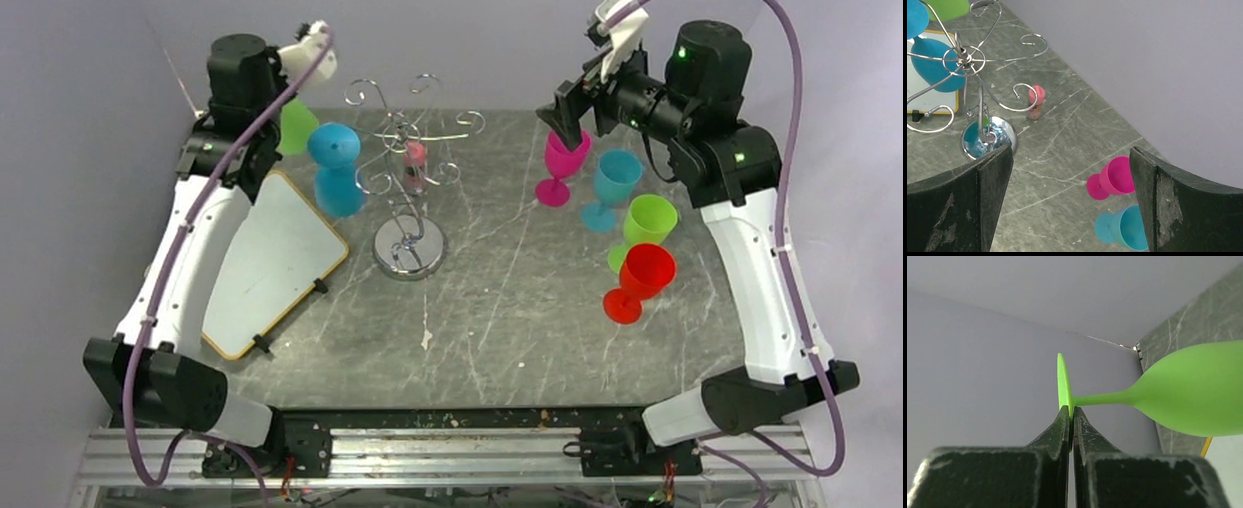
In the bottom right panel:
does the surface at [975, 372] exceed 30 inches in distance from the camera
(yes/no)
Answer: no
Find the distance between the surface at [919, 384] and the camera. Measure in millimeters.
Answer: That's 346 millimeters.
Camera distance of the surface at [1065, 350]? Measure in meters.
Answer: Somewhere near 0.540 meters.
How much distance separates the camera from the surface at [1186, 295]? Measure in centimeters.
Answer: Roughly 50.1 centimeters from the viewpoint.
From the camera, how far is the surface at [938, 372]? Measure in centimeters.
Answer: Looks like 36.8 centimeters.
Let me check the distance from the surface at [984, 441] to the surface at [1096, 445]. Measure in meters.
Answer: 0.336 meters
